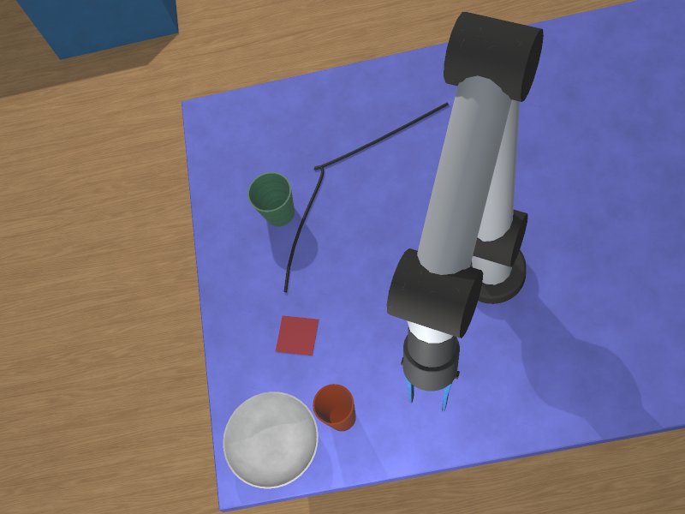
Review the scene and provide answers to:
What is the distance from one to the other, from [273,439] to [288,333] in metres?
0.20

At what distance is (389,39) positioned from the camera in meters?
2.87

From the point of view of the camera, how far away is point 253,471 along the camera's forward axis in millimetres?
1695

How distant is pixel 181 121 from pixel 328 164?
1073 mm

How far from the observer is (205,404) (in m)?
2.51

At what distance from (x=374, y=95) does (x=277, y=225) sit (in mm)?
344

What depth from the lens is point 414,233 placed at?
1.84 metres

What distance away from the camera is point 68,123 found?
2.94 metres

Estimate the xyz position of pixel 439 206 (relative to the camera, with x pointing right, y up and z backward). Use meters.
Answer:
(0.124, 0.065, -1.227)

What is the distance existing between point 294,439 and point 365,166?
1.839 ft

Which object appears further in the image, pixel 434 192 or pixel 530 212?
pixel 530 212

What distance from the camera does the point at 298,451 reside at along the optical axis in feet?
5.60

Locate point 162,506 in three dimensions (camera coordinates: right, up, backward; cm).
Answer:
(-45.5, -62.9, -242.2)

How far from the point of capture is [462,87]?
3.970ft

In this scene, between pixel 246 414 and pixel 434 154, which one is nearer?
pixel 246 414

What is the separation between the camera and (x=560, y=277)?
1759mm

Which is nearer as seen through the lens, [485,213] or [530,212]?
[485,213]
